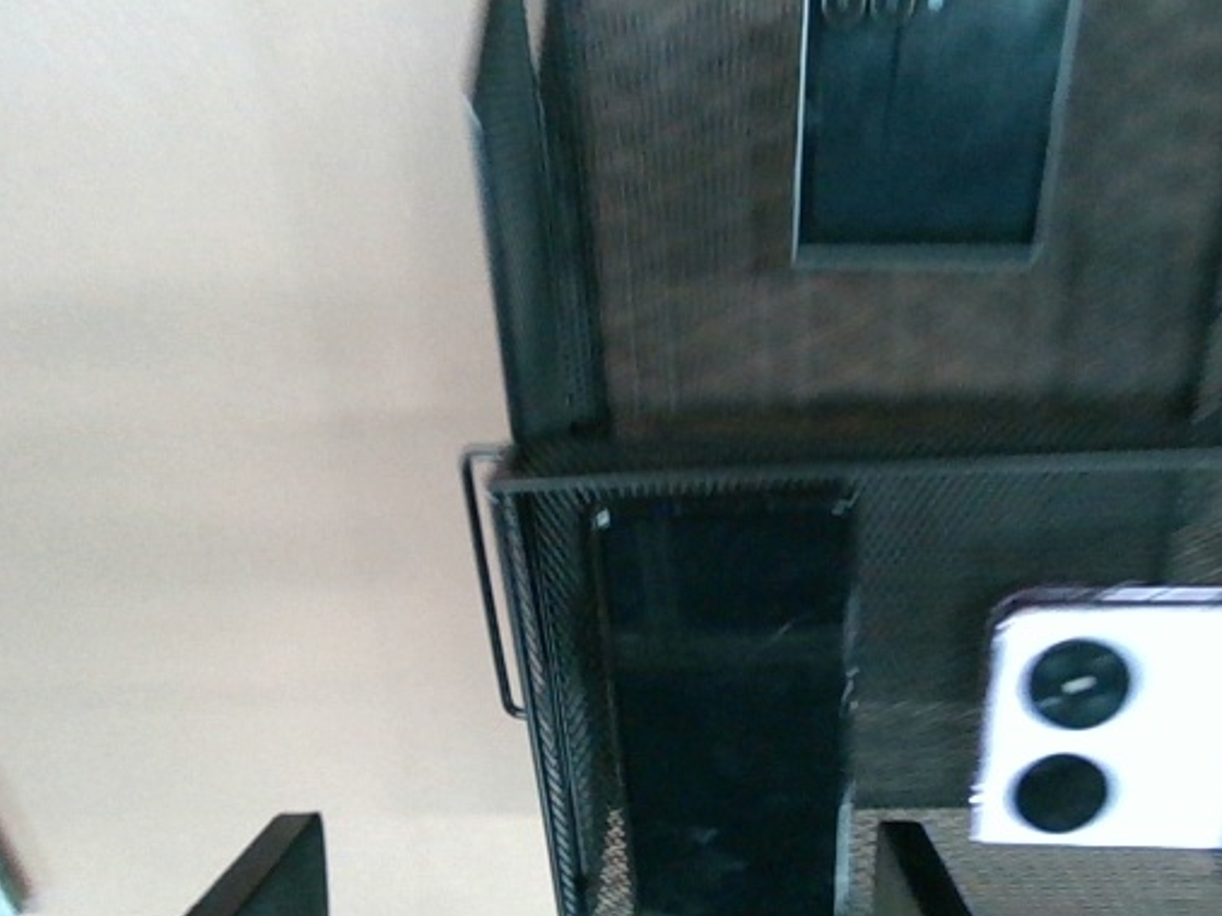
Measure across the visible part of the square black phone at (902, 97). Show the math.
Real size: about 7.2 cm
Opposite edges: (800, 95), (1060, 101)
Apparent size = sqrt((1060 - 800)^2 + (101 - 95)^2) = 260 px
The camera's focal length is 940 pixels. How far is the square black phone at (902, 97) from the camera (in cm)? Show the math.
Depth = focal length * real size / apparent size = 940 * 7.2 / 260 = 26.0 cm
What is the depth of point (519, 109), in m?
0.26
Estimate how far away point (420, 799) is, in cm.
48.1
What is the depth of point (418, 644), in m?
0.44
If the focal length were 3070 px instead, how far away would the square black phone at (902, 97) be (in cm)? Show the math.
Depth = focal length * real size / apparent size = 3070 * 7.2 / 260 = 85.0 cm
